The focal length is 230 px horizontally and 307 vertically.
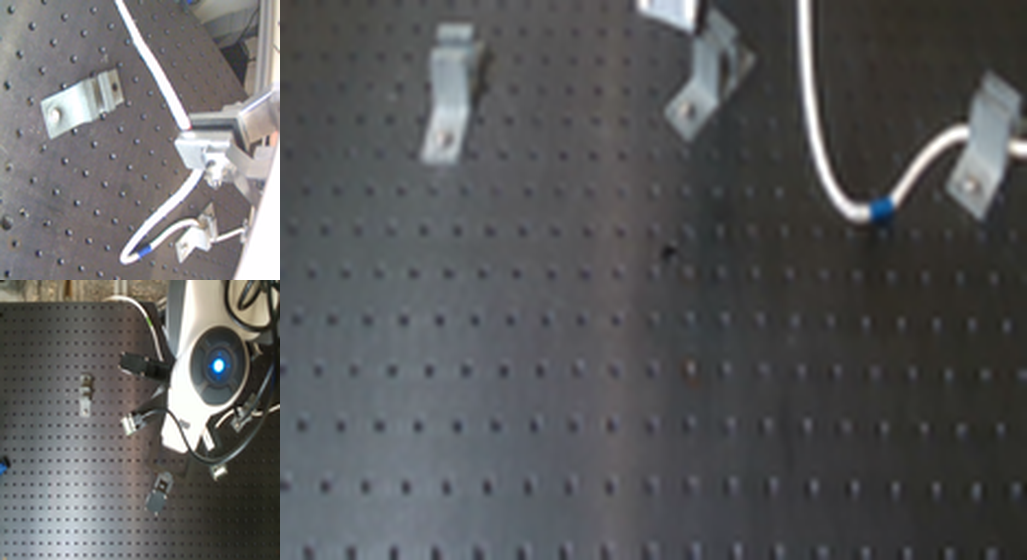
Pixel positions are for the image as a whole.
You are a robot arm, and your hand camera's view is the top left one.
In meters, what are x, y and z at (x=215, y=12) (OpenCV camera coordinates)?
(0.284, -0.351, 0.763)

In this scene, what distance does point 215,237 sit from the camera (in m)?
0.339

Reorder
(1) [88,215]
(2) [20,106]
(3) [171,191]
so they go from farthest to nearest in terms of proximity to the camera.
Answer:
1. (3) [171,191]
2. (1) [88,215]
3. (2) [20,106]

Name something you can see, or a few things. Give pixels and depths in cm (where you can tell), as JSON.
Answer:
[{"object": "clip", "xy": [200, 243], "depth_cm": 32.8}, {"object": "blue band", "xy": [145, 250]}, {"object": "cable", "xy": [156, 69]}]

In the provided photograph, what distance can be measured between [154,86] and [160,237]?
0.485 ft

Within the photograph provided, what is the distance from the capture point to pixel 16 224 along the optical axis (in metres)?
0.190

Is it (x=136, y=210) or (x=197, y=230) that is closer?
(x=136, y=210)

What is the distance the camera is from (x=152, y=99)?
28.8 centimetres

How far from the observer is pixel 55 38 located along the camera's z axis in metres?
0.212

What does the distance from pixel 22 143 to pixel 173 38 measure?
225mm

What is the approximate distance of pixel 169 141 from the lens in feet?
1.018

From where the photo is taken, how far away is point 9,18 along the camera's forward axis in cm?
18.3

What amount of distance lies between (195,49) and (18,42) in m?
0.255

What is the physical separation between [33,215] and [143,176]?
137 mm

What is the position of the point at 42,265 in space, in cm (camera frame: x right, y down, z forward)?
(-9.6, 9.5, 20.5)

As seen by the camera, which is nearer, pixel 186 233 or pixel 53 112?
pixel 53 112

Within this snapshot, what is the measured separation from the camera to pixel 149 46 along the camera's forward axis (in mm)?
286

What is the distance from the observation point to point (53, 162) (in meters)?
0.214
